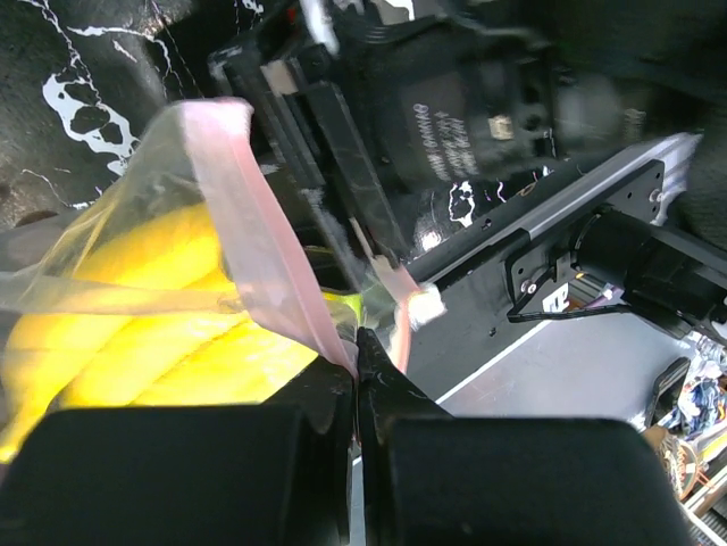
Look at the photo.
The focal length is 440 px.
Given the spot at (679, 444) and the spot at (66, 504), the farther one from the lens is the spot at (679, 444).
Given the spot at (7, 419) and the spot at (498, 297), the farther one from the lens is the spot at (498, 297).
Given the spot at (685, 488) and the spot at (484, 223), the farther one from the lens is the spot at (685, 488).
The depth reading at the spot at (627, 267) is 37 cm.
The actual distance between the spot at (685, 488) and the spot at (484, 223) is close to 339 cm.
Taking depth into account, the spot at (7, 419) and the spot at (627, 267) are 44 cm apart.
